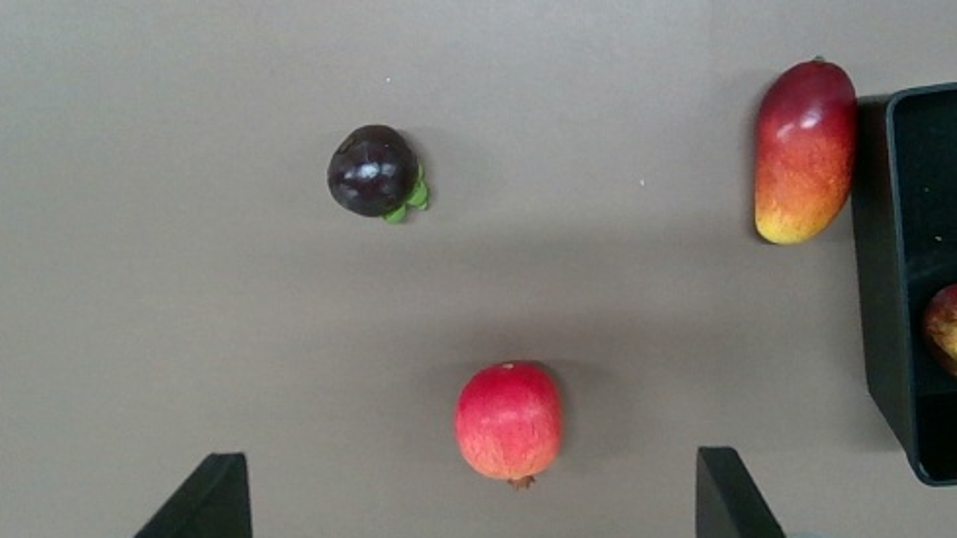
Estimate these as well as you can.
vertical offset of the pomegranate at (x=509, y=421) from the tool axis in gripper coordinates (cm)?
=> Go 12.6 centimetres down.
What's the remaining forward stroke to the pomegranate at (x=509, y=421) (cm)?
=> 32.7 centimetres in the pointing direction.
